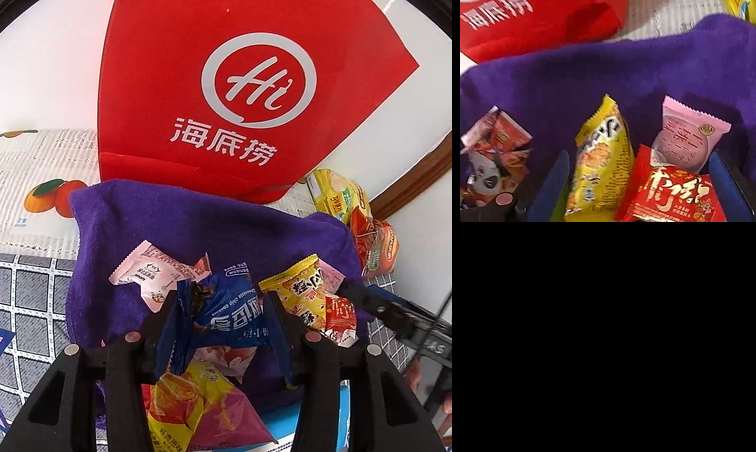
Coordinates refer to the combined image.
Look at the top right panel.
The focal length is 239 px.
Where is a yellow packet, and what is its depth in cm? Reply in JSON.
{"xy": [599, 155], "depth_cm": 14.8}
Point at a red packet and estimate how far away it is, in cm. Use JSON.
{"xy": [673, 198], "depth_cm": 12.9}
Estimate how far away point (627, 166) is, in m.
0.153
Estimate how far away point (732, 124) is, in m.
0.164
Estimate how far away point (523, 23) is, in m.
0.211
